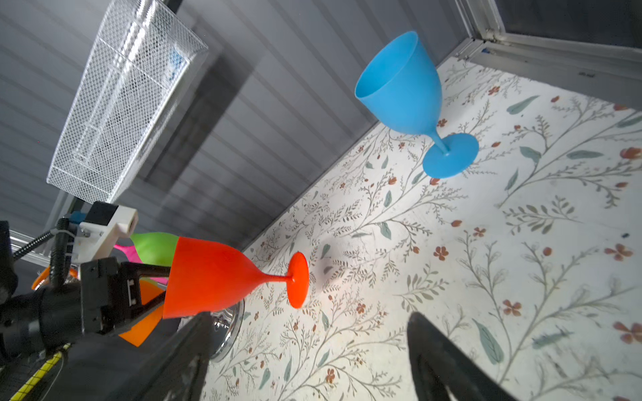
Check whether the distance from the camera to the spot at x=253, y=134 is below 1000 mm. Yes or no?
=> yes
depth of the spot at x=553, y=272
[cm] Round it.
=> 19
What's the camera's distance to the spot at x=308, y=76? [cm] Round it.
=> 49
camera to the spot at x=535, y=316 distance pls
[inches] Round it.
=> 7
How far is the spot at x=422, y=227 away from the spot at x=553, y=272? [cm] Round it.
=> 13
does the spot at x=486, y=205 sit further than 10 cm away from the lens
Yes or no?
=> yes
